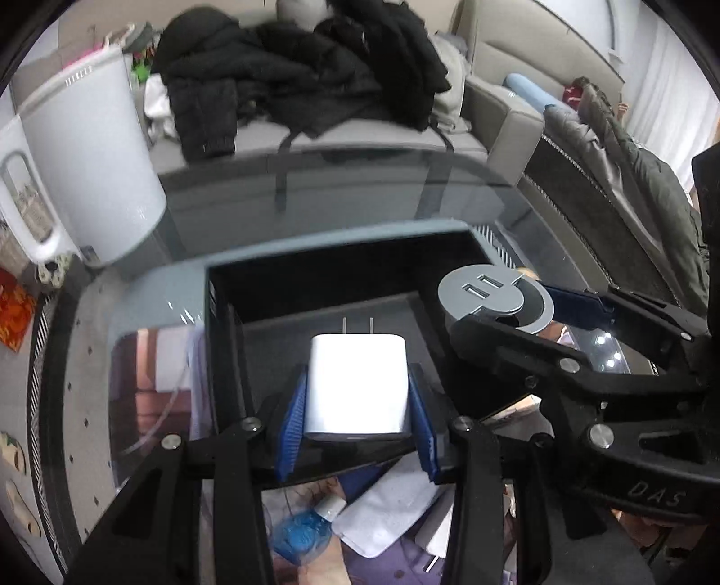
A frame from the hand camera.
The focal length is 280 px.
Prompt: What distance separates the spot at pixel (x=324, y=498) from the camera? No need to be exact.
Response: 13 centimeters

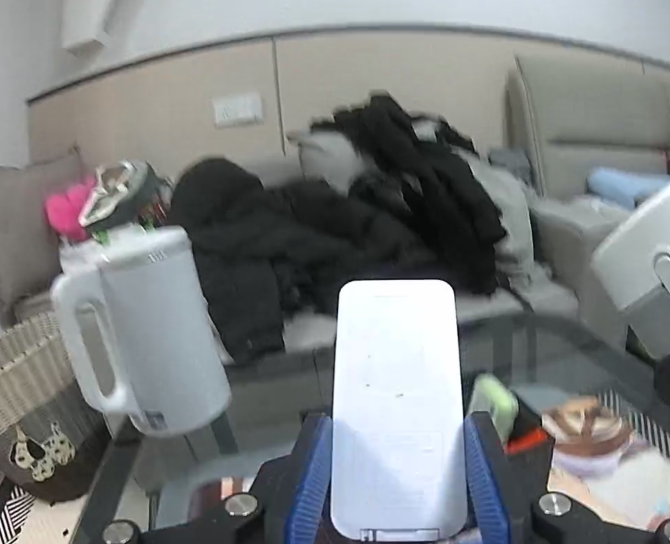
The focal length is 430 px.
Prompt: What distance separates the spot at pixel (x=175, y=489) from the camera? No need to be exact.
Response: 36 centimeters

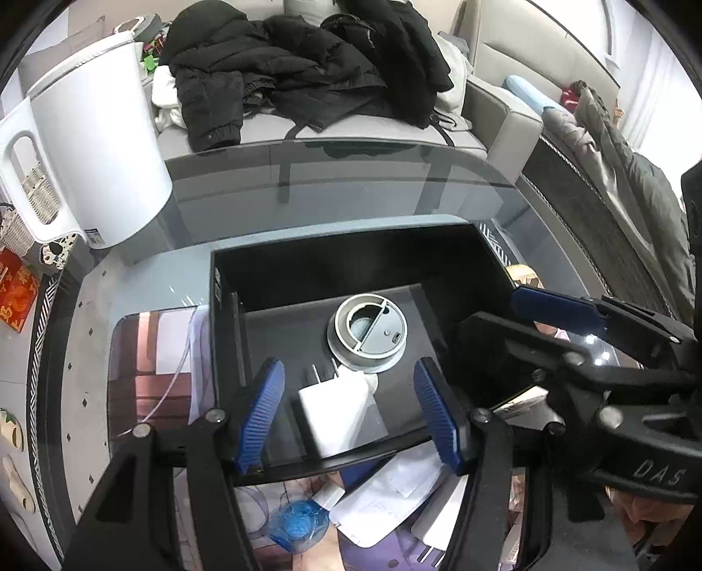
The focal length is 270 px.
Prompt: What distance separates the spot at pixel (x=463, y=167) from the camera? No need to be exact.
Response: 38 centimeters

